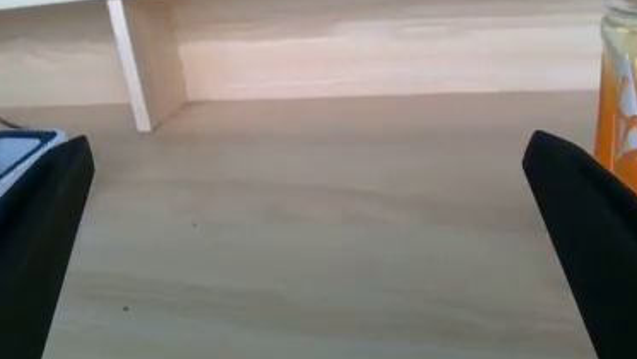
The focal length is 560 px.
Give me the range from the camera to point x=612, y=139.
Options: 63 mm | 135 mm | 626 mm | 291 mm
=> 291 mm
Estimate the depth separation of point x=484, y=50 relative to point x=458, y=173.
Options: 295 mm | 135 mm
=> 135 mm
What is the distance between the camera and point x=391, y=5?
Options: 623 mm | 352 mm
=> 623 mm
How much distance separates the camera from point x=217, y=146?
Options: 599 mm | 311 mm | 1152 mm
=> 599 mm
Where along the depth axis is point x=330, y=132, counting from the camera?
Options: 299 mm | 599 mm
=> 599 mm
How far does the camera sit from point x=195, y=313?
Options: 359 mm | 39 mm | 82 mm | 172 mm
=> 359 mm
